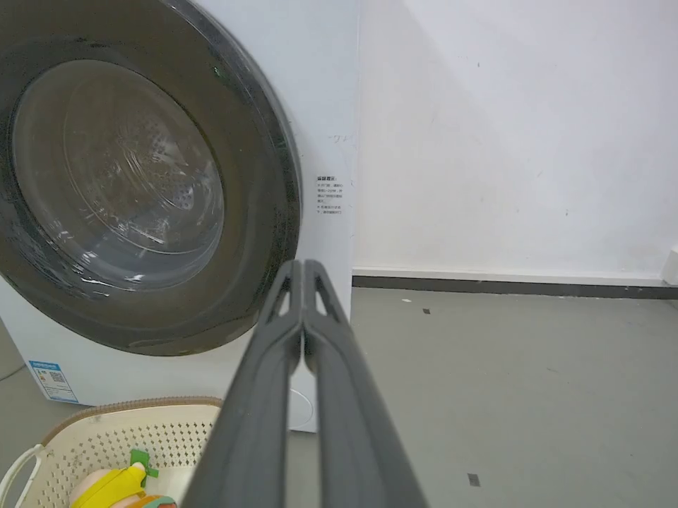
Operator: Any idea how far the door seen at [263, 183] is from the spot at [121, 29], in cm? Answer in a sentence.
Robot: The 3D distance between the door seen at [263, 183] and the spot at [121, 29] comes to 19.9 cm.
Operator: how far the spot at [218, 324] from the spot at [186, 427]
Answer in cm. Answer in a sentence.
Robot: The segment joining the spot at [218, 324] and the spot at [186, 427] has a length of 21.0 cm.
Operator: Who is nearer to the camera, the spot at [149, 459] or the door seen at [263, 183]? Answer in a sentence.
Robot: Comparing the spot at [149, 459] with the door seen at [263, 183], the nearer to the camera is the door seen at [263, 183].
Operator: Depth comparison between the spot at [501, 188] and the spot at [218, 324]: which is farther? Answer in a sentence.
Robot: Of the spot at [501, 188] and the spot at [218, 324], the more remote from the camera is the spot at [501, 188].
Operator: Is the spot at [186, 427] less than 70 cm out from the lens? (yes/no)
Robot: yes
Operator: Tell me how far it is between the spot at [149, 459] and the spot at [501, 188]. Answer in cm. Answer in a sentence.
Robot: Between the spot at [149, 459] and the spot at [501, 188], the distance is 94.7 cm.
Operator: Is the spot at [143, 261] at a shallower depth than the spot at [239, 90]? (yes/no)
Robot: no
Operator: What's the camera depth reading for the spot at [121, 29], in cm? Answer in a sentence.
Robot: The camera's distance to the spot at [121, 29] comes out to 30.1 cm.
